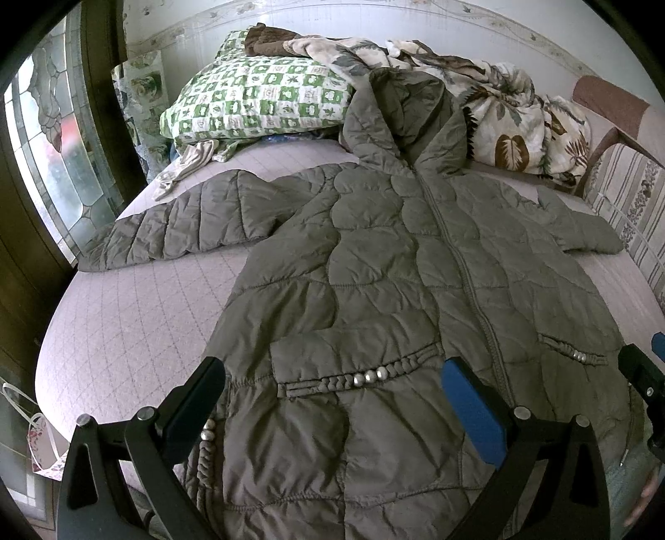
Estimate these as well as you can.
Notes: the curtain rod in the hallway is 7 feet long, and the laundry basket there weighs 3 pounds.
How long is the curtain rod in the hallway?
The curtain rod in the hallway is 7 feet long.
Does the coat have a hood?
Yes, it does
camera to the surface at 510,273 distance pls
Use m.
About 0.266 meters
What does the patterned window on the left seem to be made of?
Panes of glass
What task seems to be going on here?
The grippers seem to be about to fold or arrange a coat that is laid out flat.
